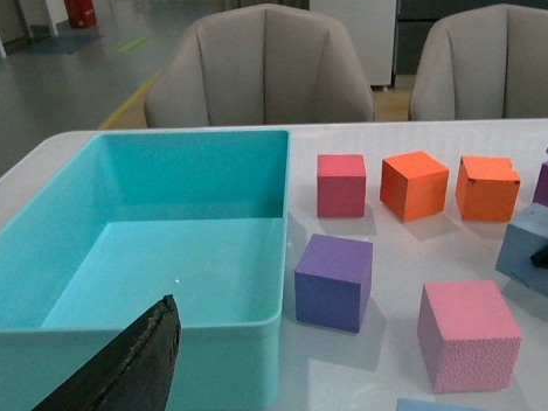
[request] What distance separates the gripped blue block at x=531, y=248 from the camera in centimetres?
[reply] Estimated at 41.6 cm.
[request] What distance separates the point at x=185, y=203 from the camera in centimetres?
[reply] Estimated at 61.4 cm.
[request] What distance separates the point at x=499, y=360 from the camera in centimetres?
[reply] Estimated at 33.0 cm.
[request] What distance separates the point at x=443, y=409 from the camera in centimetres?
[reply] Estimated at 27.5 cm.
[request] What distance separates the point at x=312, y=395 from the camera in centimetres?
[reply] Estimated at 36.3 cm.
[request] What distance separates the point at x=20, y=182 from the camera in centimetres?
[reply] Estimated at 71.4 cm.
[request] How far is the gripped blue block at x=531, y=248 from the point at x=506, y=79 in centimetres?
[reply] My estimate is 75.8 cm.
